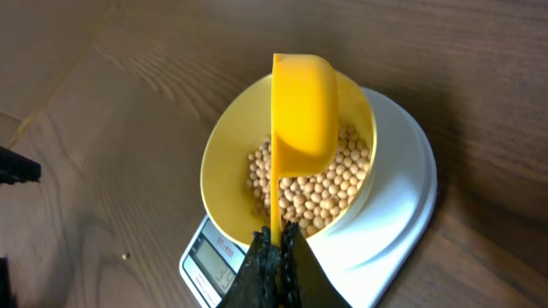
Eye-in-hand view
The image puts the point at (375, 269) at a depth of 17cm.
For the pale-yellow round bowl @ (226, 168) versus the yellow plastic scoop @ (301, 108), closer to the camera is the yellow plastic scoop.
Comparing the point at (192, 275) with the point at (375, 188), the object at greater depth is the point at (192, 275).
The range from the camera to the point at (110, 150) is 45cm.
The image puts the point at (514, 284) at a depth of 16cm.
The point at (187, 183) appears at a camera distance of 32cm.
